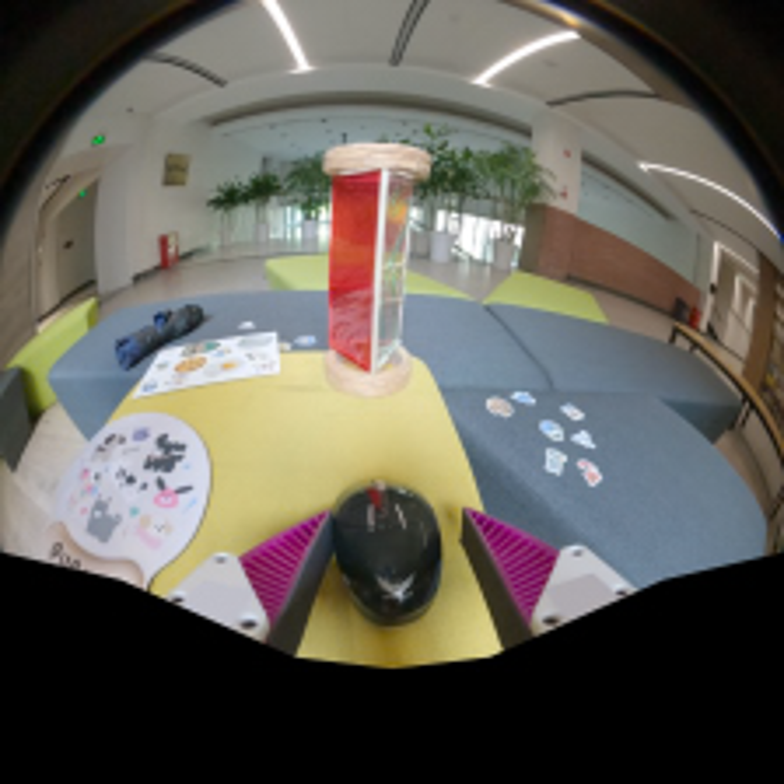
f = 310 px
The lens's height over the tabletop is 19.0 cm.
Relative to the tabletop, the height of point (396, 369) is 2.8 cm.
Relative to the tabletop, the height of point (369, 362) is 4.0 cm.
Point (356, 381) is 1.9 cm above the tabletop.
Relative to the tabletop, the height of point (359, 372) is 2.7 cm.
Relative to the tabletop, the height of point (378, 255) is 15.1 cm.
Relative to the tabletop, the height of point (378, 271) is 13.7 cm.
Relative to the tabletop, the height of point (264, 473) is 0.0 cm.
